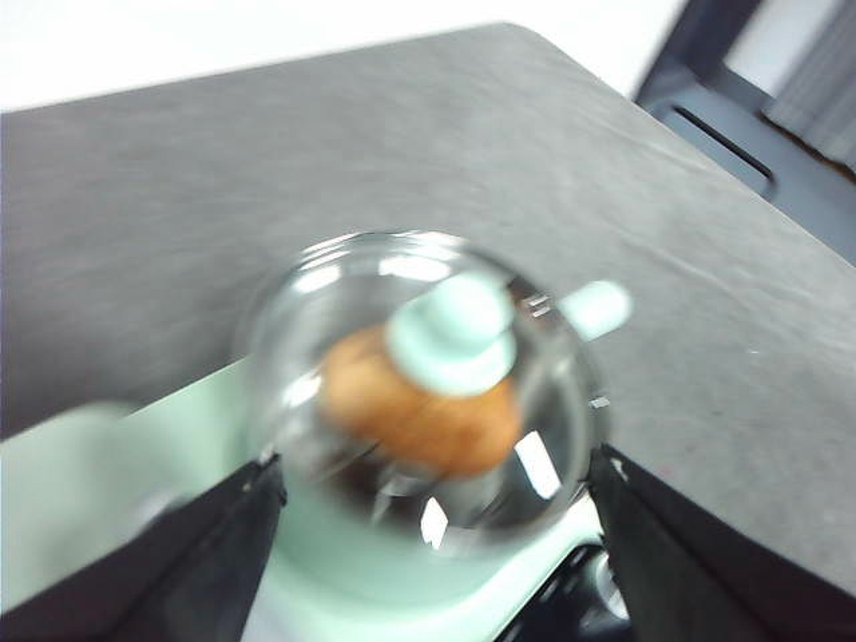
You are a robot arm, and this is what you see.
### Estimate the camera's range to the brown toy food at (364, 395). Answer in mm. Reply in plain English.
Close to 253 mm.

